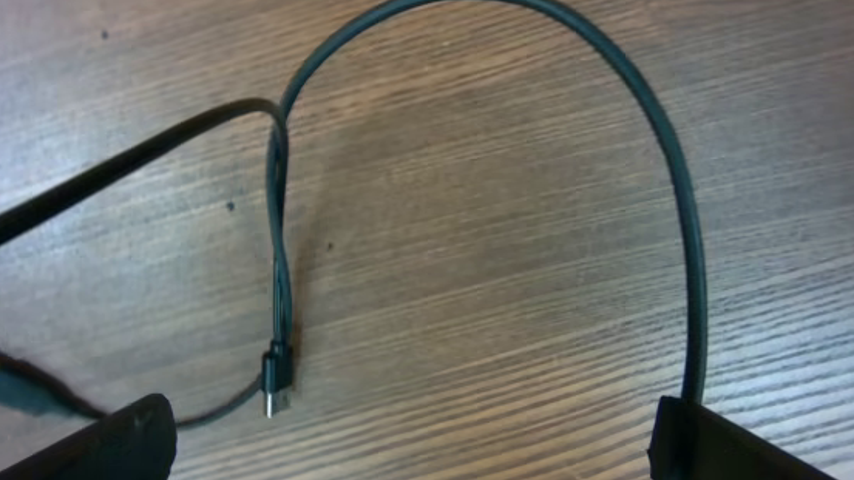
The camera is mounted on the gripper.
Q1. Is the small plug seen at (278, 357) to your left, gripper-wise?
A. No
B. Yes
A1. B

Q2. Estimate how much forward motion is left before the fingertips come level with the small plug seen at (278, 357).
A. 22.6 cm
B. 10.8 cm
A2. B

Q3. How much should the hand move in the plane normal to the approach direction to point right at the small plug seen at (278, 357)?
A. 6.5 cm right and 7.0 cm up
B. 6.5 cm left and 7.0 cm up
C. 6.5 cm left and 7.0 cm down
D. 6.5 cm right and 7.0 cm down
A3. C

